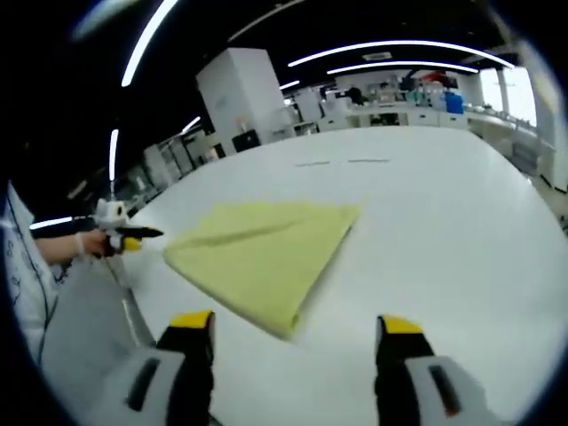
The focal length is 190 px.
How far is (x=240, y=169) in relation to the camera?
2.645ft

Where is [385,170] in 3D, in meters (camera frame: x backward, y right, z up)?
(-0.376, 0.212, 0.130)

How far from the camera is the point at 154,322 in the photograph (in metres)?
0.211

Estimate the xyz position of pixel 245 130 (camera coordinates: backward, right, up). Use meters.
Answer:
(-2.660, -0.763, 1.567)

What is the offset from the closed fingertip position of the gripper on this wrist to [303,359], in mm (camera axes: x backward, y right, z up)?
(-3, -2, -57)

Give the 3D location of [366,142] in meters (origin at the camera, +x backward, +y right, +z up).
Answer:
(-0.607, 0.273, 0.319)

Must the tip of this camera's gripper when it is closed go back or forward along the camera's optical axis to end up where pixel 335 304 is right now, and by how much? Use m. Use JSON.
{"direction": "forward", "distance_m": 0.037}

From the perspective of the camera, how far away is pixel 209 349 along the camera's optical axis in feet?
0.240

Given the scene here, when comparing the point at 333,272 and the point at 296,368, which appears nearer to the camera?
the point at 296,368

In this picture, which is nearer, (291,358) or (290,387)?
(290,387)

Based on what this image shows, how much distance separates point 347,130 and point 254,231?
2.950ft

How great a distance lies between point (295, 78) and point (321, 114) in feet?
13.242

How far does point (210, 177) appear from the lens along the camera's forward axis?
95.2cm

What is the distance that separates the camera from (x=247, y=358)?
145mm

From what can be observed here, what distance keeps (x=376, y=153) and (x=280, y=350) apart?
1.772 ft

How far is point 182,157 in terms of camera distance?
5.009m

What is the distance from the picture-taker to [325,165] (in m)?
0.504

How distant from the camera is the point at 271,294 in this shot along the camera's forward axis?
198 millimetres

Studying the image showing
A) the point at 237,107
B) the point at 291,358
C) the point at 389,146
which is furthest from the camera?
the point at 237,107

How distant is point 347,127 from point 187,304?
8.085ft

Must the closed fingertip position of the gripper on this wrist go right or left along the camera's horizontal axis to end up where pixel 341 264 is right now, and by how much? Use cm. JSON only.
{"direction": "right", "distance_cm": 4.3}

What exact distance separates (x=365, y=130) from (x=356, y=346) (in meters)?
0.930

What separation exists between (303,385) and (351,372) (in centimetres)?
4.0

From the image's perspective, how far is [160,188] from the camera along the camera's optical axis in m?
4.701

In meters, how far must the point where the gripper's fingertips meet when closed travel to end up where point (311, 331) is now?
0.045

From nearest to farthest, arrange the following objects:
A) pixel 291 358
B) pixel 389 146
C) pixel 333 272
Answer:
pixel 291 358, pixel 333 272, pixel 389 146

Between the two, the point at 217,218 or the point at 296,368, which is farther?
the point at 217,218
